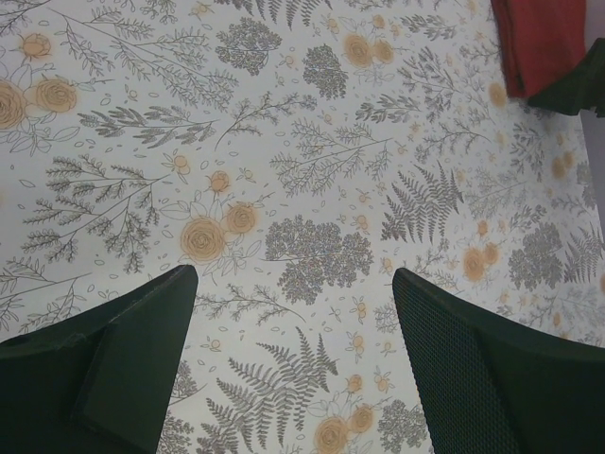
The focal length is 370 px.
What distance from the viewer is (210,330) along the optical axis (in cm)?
32.6

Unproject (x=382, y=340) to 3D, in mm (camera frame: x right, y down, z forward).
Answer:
(98, 124, 414)

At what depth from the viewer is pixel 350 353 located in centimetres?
39.3

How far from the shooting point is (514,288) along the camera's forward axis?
1.760 ft

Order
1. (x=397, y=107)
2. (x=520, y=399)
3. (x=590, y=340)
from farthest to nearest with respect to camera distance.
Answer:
(x=590, y=340)
(x=397, y=107)
(x=520, y=399)

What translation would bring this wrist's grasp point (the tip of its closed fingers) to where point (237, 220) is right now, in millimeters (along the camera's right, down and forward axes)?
(-52, -27, 197)

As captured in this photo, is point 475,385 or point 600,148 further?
point 600,148

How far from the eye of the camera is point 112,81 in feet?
1.001

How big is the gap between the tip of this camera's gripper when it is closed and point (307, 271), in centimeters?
22.9

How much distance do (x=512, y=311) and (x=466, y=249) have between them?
5.14 inches

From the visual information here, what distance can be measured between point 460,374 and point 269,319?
277 millimetres

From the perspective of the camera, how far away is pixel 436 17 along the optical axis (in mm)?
504

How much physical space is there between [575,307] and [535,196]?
0.204 m

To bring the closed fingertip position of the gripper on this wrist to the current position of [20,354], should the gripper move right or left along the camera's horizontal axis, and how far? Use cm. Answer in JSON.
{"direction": "left", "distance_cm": 4.5}

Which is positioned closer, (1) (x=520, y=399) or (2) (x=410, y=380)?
(1) (x=520, y=399)

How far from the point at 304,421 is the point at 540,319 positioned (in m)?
0.418

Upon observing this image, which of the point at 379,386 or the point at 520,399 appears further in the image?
the point at 379,386

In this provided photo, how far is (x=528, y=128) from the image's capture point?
58.8 cm

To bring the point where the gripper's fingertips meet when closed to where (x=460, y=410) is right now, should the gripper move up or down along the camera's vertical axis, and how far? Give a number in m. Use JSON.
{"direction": "down", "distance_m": 0.025}

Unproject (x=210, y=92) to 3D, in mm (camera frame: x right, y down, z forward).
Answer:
(-79, -129, 345)

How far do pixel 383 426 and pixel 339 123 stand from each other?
338 mm

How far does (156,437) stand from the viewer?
112mm

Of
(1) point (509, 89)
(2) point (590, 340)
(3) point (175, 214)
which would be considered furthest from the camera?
(2) point (590, 340)

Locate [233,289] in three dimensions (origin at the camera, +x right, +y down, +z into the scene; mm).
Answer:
(-56, 54, 339)

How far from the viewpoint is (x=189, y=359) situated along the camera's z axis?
31.6cm

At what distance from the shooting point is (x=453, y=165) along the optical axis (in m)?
0.494

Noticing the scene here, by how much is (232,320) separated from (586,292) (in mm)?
631
